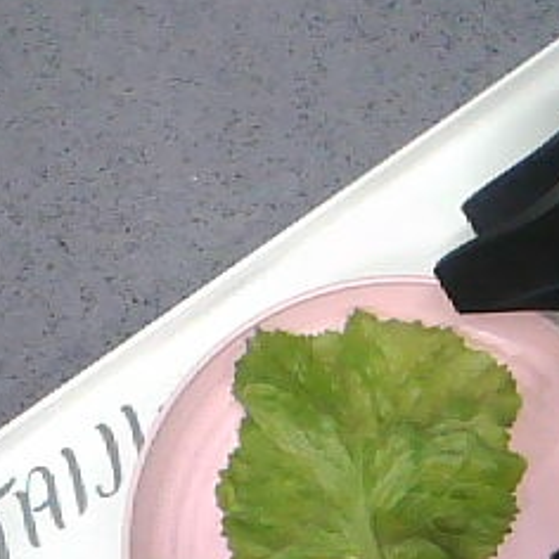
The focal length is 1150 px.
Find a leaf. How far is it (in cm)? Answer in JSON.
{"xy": [373, 474], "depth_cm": 41.4}
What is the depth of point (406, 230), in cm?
47.8
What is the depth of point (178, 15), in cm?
53.9
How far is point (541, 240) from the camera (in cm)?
37.0
